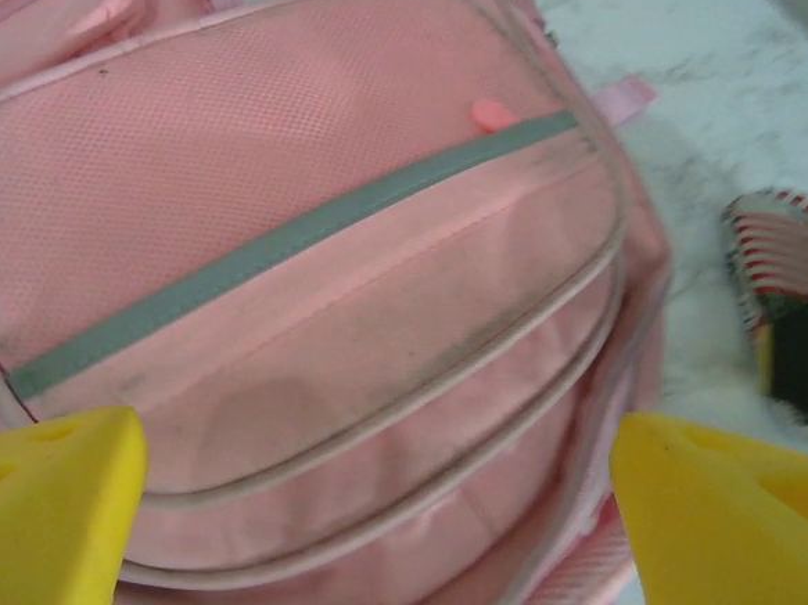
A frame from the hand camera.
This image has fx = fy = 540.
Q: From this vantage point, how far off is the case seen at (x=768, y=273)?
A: It's roughly 306 mm from the lens.
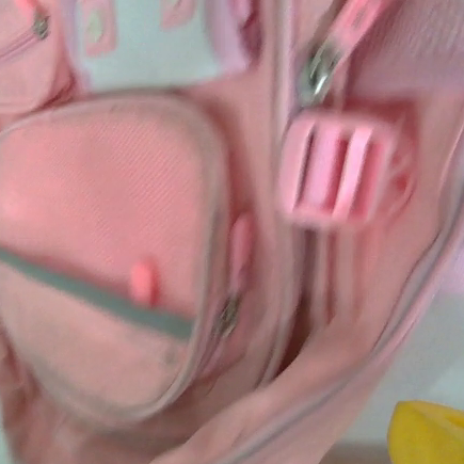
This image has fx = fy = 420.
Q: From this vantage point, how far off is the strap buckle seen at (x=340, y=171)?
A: It's roughly 138 mm from the lens.
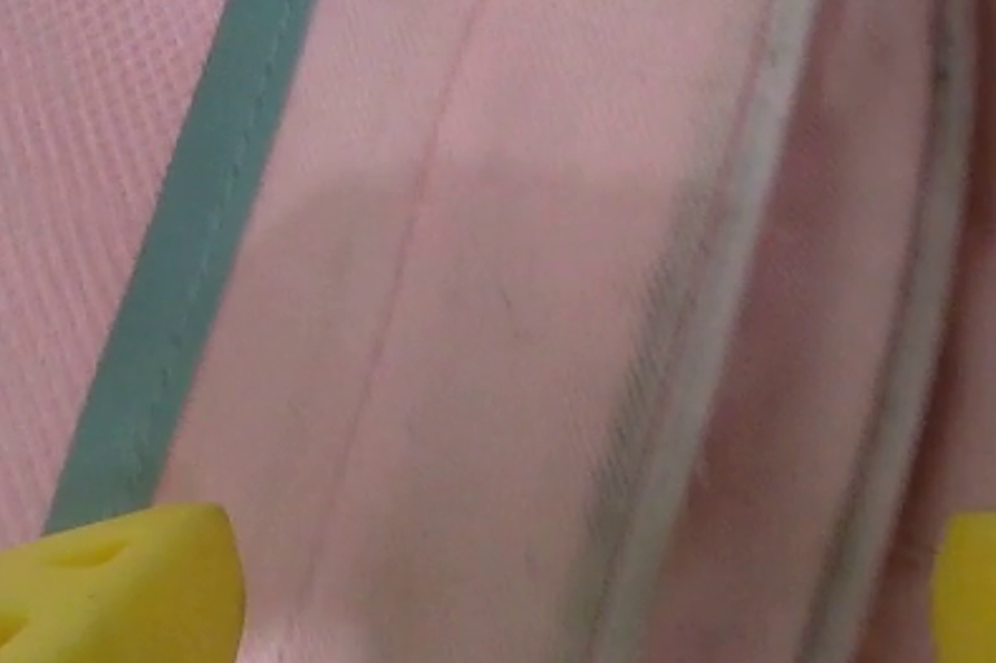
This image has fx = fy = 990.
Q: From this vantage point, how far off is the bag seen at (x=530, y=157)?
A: It's roughly 101 mm from the lens.
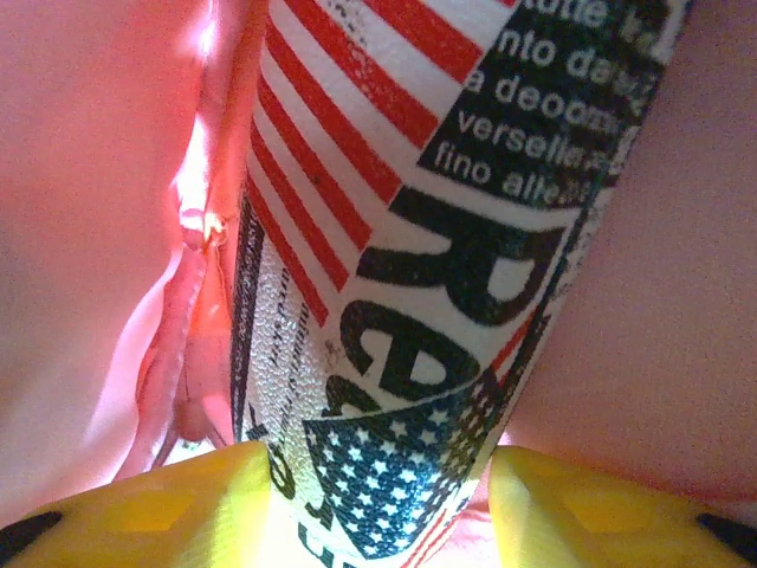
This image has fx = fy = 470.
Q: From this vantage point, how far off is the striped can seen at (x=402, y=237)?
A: It's roughly 67 mm from the lens.
